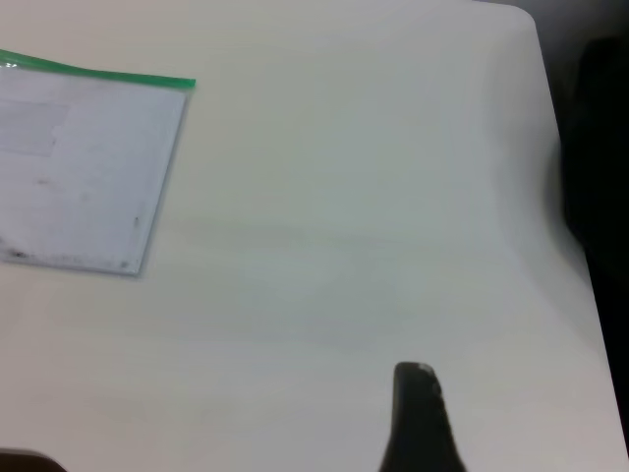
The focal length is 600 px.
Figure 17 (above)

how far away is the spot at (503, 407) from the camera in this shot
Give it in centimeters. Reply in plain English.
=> 47.1 cm from the camera.
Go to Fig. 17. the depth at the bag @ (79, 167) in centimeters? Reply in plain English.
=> That's 54.5 cm.
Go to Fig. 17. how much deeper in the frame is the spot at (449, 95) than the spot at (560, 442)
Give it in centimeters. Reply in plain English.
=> The spot at (449, 95) is farther by 17.9 cm.
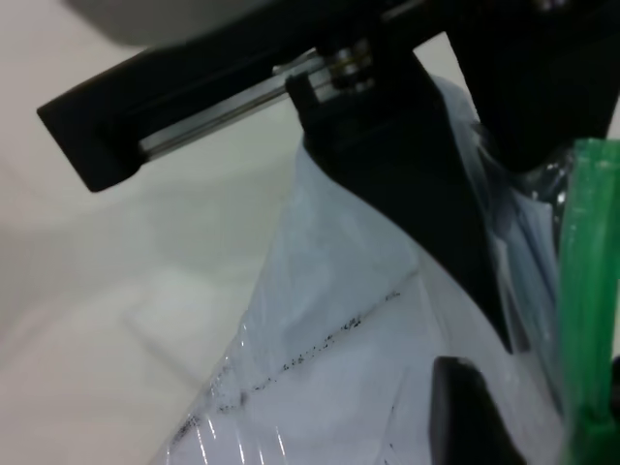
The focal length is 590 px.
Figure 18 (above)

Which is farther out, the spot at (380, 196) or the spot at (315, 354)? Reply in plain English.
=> It's the spot at (315, 354).
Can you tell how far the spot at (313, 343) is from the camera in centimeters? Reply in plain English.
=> I'd estimate 30.4 cm.
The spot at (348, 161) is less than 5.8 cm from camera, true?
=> nope
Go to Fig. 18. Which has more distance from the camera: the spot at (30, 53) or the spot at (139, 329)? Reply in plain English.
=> The spot at (30, 53) is farther.
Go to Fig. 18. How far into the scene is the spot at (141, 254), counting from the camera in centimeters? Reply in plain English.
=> Close to 36.8 cm.
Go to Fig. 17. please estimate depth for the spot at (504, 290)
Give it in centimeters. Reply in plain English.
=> About 52.5 cm from the camera.
